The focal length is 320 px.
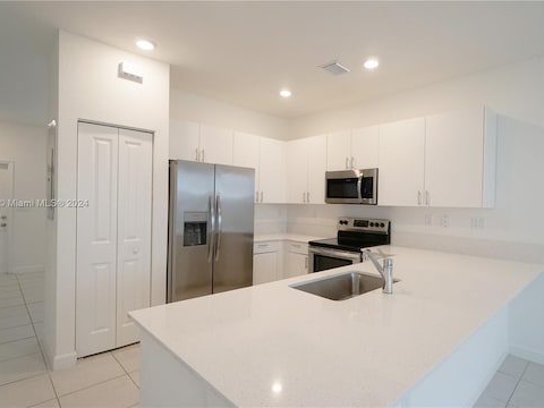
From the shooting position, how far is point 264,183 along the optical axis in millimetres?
4274

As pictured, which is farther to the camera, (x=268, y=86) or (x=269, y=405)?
(x=268, y=86)

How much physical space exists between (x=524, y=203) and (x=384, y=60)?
1.79m

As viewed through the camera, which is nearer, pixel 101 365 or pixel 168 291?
pixel 101 365

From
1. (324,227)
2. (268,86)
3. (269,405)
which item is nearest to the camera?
(269,405)

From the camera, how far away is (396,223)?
3507 mm

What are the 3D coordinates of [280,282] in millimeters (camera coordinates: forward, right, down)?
(1945, 61, 485)

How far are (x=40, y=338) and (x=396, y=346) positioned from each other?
346cm

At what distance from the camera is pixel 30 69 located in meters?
3.53

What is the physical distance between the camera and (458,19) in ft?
6.82

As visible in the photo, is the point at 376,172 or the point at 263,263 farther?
the point at 263,263

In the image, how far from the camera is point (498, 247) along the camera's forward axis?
270 centimetres

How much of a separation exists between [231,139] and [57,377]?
274 centimetres

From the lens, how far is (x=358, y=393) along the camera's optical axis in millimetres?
809

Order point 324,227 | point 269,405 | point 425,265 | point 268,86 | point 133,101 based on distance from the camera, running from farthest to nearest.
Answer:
point 324,227, point 268,86, point 133,101, point 425,265, point 269,405

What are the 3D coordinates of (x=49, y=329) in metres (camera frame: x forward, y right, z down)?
(2.85, -1.83, 1.04)

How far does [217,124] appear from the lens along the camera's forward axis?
429cm

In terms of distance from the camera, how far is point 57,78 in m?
2.64

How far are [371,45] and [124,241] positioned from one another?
2686 millimetres

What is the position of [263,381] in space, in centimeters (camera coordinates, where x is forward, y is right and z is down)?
(90, -2, 50)

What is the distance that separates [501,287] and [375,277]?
748 millimetres

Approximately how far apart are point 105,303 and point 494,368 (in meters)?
3.27

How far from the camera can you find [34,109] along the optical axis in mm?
5079
